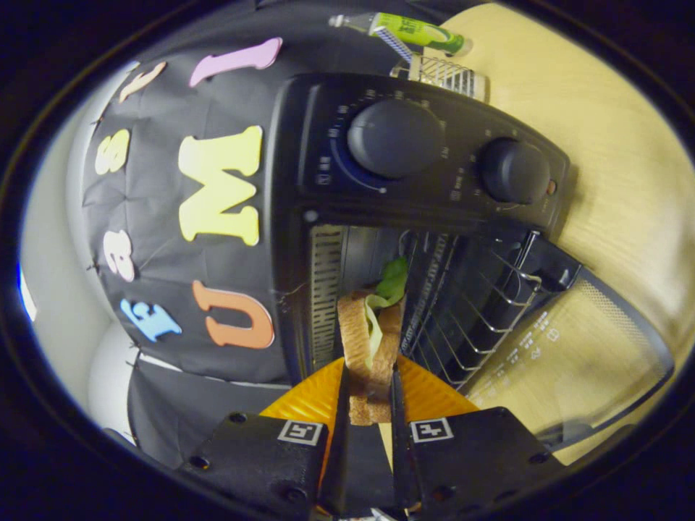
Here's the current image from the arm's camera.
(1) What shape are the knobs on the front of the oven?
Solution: The knobs are round.
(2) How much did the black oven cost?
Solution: Can't tell from the photo.
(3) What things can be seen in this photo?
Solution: There is a black toaster oven with its door open, a gripper holding a toy-like sandwich, colourful letters on a black cloth, a green bottle and a small wire basket.
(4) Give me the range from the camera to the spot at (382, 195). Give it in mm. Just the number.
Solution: 90
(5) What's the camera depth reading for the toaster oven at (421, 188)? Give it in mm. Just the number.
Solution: 89
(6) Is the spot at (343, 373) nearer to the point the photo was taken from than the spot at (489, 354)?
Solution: Yes
